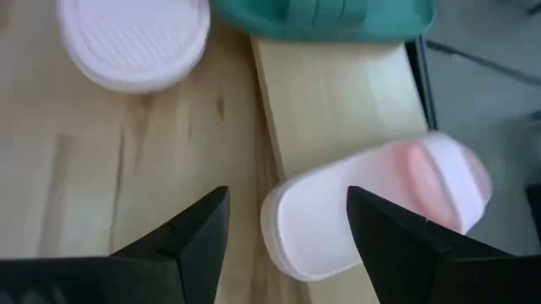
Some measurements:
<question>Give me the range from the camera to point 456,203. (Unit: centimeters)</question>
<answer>21.7</answer>
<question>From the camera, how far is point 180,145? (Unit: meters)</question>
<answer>0.245</answer>
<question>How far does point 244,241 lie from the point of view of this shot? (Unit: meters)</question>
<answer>0.248</answer>
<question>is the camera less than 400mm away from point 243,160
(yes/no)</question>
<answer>yes</answer>
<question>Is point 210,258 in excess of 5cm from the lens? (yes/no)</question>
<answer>yes</answer>
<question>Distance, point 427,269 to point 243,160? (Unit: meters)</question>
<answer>0.213</answer>
